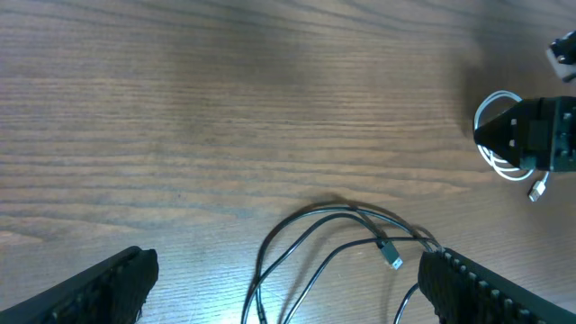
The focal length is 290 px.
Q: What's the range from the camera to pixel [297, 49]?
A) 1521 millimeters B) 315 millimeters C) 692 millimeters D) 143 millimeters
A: B) 315 millimeters
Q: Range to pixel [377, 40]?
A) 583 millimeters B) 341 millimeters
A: B) 341 millimeters
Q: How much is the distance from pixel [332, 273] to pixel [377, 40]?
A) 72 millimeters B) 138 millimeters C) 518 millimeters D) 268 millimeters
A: D) 268 millimeters
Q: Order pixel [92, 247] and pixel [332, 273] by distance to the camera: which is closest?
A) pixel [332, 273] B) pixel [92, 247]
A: B) pixel [92, 247]
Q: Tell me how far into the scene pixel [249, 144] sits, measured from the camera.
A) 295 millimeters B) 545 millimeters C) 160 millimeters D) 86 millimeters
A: A) 295 millimeters
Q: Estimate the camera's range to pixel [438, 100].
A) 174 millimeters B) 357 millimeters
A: B) 357 millimeters
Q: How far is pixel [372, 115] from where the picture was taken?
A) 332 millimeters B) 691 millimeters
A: A) 332 millimeters
